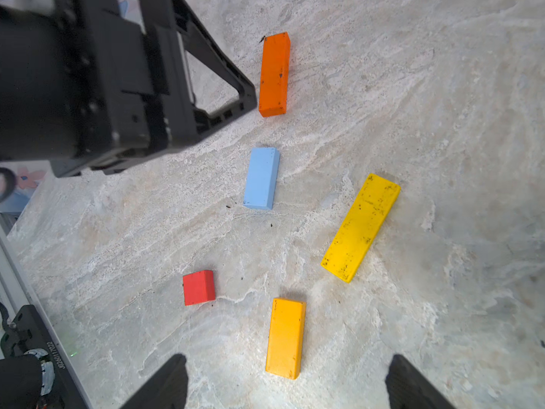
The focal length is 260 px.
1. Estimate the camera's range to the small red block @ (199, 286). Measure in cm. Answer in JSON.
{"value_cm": 26.8}
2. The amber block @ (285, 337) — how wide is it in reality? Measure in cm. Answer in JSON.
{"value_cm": 3.1}
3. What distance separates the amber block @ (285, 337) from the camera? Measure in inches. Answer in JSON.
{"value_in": 8.9}
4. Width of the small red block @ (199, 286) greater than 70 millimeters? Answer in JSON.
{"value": false}
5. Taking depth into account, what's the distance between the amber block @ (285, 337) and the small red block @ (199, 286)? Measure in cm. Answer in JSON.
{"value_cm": 10.5}
